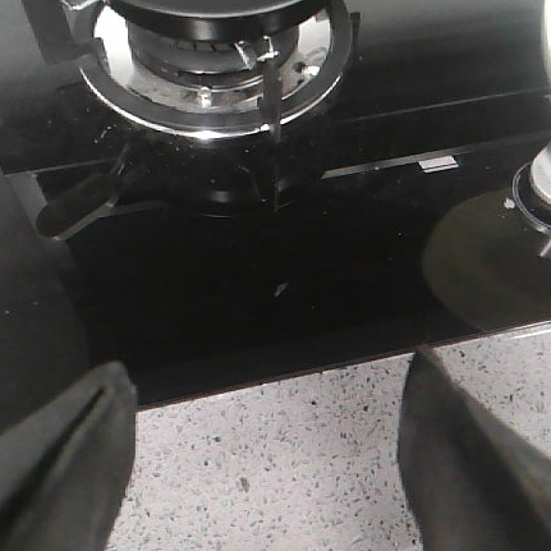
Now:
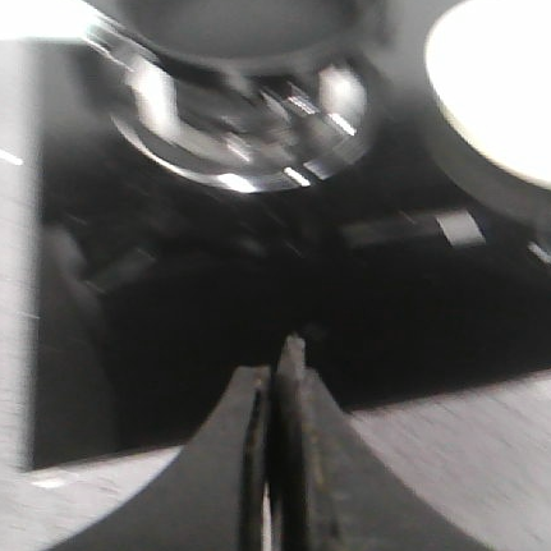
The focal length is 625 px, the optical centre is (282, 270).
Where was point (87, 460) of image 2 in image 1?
hidden
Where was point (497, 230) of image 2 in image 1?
[465, 177]
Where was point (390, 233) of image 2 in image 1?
[357, 182]
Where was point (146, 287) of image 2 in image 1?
[107, 242]
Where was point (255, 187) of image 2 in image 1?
[216, 133]
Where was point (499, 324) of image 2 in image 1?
[464, 273]
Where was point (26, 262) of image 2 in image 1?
out of view
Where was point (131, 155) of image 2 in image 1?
[88, 103]
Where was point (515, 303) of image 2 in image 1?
[481, 252]
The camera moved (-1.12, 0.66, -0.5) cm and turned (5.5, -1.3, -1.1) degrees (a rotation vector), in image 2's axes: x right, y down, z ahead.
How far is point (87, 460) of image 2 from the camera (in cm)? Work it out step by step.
In image 1: hidden, so can't triangulate
Estimated depth: about 28.8 cm
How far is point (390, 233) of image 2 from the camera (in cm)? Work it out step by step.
In image 1: (357, 182)
Lens distortion: small
Without the rotation = (357, 182) rotated by (-5.5, 1.3, 1.1) degrees = (372, 244)
Disparity in x = 372 - 390 = -18 px
Pixels from centre = 372 - 282 = 90 px
Depth = (focal length * move right - pixels from centre * move ahead) / disparity = (625 * (-1.12) - 90 * (-0.5)) / (-18) = (-700 - (-45)) / (-18) = -655 / (-18) = 36.4 cm
